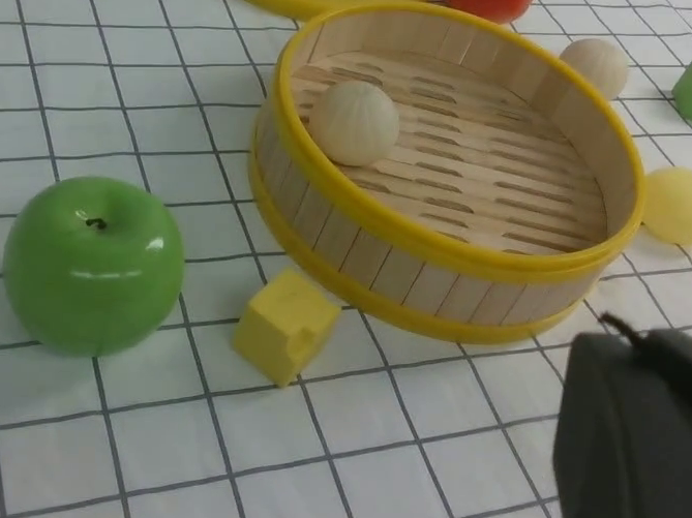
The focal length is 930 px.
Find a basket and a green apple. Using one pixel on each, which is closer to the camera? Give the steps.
Basket: pixel (497, 184), depth ≈ 57.8 cm
Green apple: pixel (92, 251), depth ≈ 39.8 cm
Comparison: 39.8 < 57.8
Closer to the camera: green apple
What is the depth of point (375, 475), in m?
0.435
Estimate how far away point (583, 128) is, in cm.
59.3
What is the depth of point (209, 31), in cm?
66.1
